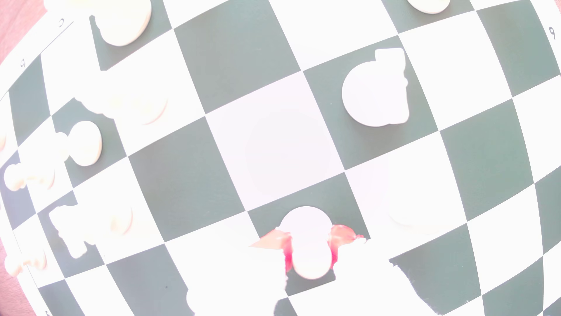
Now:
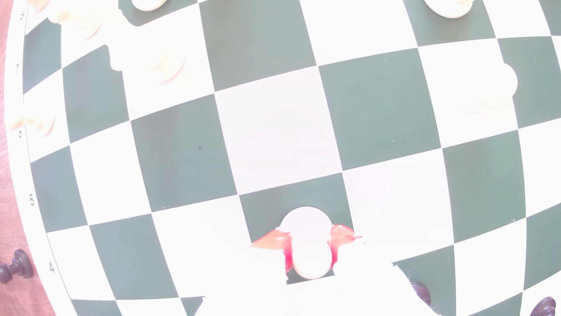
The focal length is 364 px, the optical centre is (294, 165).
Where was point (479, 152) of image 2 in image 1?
[422, 256]
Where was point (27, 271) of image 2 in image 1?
out of view
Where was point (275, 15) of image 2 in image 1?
[198, 163]
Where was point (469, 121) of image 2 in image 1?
[409, 230]
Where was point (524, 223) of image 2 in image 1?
[480, 299]
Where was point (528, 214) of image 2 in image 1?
[484, 292]
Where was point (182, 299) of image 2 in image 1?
out of view
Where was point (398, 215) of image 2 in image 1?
out of view
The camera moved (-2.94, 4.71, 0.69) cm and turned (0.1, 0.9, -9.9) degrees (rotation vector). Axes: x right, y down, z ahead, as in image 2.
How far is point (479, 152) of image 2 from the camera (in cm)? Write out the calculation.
Match in image 1: (422, 256)
Lens distortion: too large to triangulate
Estimated depth ≈ 11.9 cm
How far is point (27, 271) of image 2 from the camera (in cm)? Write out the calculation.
Match in image 1: out of view, so can't triangulate
Estimated depth ≈ 14.0 cm
